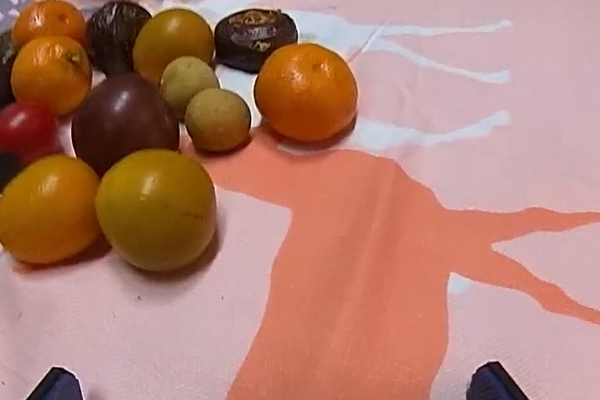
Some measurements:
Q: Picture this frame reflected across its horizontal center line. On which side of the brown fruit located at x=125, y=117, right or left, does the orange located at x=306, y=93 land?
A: right
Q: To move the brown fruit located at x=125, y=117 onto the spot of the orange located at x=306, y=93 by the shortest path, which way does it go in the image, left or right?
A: right
